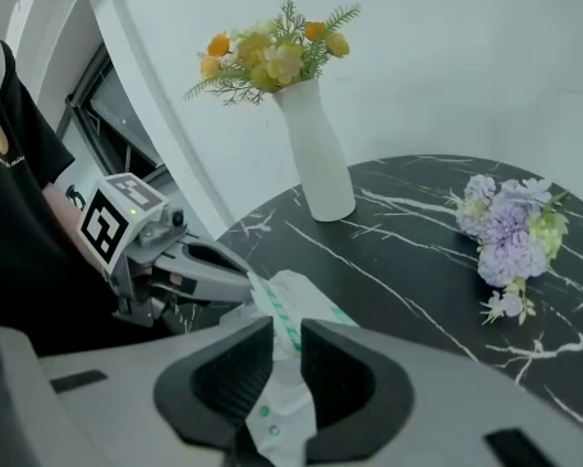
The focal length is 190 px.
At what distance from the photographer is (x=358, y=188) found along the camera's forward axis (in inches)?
16.52

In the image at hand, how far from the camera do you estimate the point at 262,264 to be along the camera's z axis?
0.338 metres

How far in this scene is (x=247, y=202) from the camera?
2.357 ft

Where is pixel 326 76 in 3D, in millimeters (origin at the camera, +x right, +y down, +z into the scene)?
(90, -406, 408)

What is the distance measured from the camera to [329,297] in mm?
237

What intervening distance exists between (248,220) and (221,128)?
0.327 m

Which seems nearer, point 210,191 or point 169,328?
point 169,328

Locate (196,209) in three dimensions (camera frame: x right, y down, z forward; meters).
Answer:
(-0.391, -0.098, 0.742)

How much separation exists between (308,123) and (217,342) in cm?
29.8

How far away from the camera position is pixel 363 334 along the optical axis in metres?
0.084

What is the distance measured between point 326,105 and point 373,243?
40.4 cm

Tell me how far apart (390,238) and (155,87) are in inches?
31.43

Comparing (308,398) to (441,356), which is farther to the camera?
(308,398)

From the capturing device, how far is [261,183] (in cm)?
65.3

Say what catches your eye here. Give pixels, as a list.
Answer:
- pack (276, 419)

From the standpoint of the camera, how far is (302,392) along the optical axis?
0.396ft

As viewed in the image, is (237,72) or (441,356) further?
(237,72)

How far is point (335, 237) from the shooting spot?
0.320 metres
